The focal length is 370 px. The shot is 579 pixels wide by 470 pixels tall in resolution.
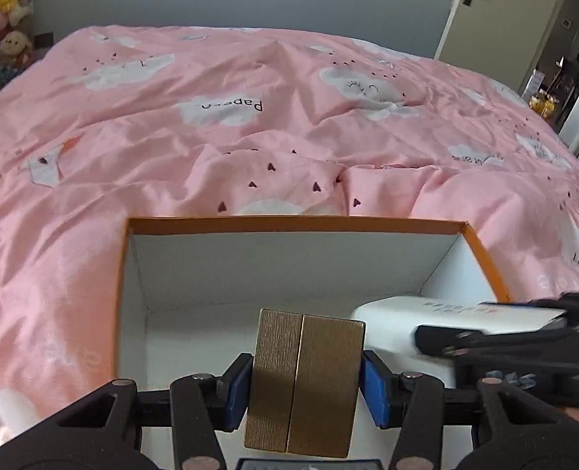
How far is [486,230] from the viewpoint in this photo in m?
0.37

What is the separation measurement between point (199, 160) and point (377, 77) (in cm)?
55.3

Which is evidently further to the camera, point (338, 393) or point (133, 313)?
point (133, 313)

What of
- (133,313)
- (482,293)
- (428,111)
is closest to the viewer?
(133,313)

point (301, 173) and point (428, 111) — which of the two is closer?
point (301, 173)

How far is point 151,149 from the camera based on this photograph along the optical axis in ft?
1.53

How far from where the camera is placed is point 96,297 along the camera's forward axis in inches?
10.18

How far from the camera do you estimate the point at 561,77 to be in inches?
127.35

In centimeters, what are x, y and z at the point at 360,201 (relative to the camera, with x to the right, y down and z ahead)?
(8.6, -4.1, 43.8)

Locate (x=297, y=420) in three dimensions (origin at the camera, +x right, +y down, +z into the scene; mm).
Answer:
(2, 68, 121)

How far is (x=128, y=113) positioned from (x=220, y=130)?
0.539ft

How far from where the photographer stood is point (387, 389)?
0.10 metres

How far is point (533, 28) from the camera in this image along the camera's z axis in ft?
5.61

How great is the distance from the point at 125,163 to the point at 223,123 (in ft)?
0.68

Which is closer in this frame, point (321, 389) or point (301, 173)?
point (321, 389)

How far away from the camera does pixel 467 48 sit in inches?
72.16

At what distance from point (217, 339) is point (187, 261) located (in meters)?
0.08

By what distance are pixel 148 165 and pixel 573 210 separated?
68.0 cm

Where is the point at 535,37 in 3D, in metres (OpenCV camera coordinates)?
(1.602, -1.396, 1.758)

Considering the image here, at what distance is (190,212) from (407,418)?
32.9 cm

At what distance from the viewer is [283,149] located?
0.54 m

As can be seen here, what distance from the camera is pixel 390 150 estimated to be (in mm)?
591

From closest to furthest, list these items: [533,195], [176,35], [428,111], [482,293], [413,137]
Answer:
[482,293] → [533,195] → [413,137] → [428,111] → [176,35]
